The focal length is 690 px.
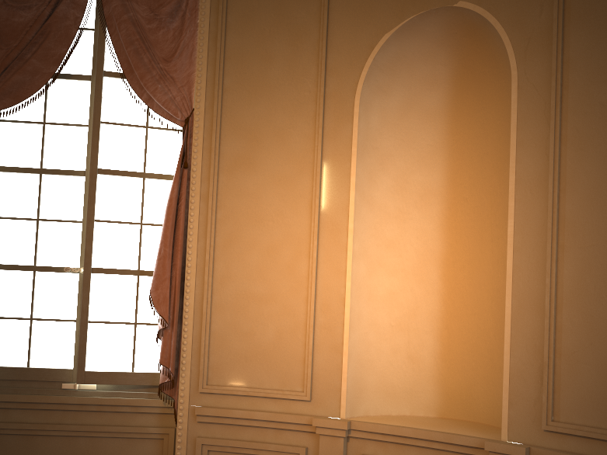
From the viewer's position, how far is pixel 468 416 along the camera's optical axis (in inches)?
150

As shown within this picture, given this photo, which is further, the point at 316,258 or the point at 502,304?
the point at 316,258

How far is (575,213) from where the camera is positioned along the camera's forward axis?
3.10 m

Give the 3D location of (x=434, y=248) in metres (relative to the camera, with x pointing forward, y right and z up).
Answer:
(4.06, 0.78, -0.12)

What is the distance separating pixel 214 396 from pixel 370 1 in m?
2.46

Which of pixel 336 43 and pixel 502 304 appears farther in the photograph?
pixel 336 43

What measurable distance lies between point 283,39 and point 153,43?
32.9 inches

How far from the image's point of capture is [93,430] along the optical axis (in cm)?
431

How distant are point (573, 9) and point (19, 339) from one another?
3691 mm

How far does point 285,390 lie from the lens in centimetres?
392

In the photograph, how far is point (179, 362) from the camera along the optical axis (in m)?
4.15

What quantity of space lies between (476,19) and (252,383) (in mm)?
2389

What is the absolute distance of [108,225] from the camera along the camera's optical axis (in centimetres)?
441

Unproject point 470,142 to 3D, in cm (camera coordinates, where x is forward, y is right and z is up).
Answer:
(405, 98, 50)

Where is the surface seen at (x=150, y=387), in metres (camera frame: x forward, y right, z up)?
(4.36, -0.97, -1.01)

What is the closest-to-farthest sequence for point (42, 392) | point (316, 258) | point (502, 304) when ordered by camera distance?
point (502, 304), point (316, 258), point (42, 392)

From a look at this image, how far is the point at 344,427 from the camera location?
12.0ft

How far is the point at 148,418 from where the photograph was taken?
4.35 m

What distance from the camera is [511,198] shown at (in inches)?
132

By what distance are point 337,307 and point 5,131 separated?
2438 mm

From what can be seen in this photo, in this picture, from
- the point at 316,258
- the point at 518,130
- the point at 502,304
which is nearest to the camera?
the point at 518,130

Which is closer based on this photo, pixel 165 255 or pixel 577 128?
pixel 577 128

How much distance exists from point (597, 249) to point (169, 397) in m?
2.72
